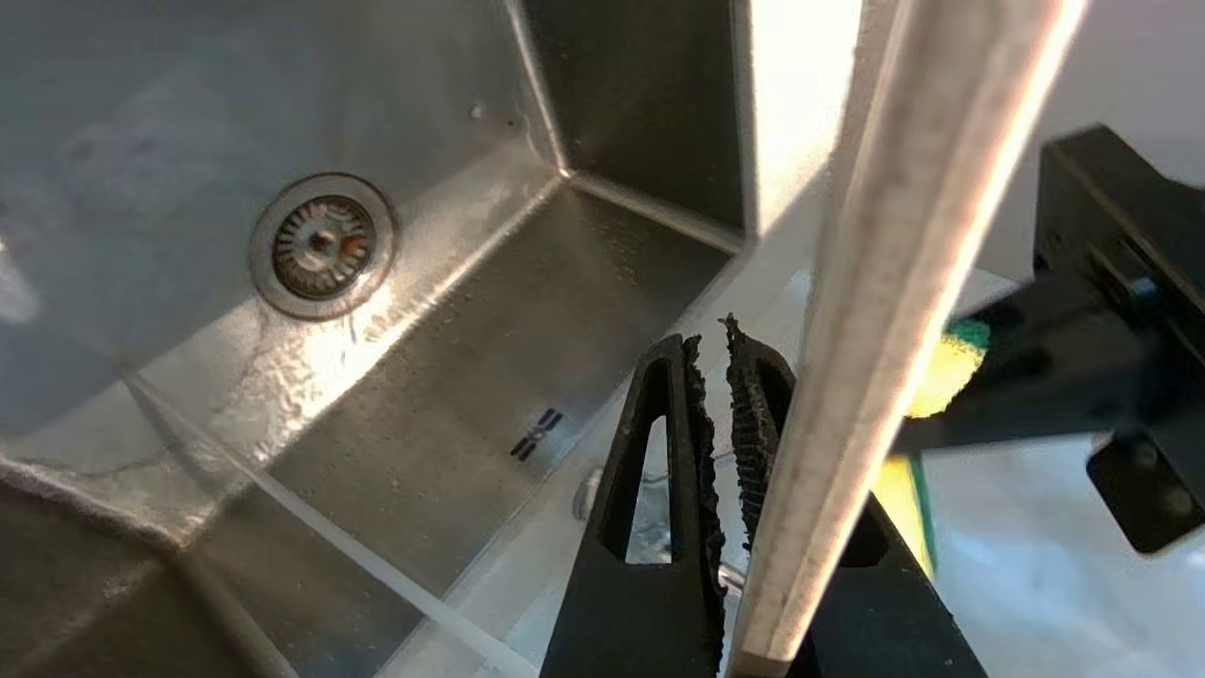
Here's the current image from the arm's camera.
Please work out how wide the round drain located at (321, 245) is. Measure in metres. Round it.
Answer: about 0.12 m
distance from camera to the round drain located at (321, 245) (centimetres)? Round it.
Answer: about 51 cm
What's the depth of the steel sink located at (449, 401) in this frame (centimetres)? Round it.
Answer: about 56 cm
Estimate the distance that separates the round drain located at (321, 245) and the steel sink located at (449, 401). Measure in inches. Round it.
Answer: about 6 in
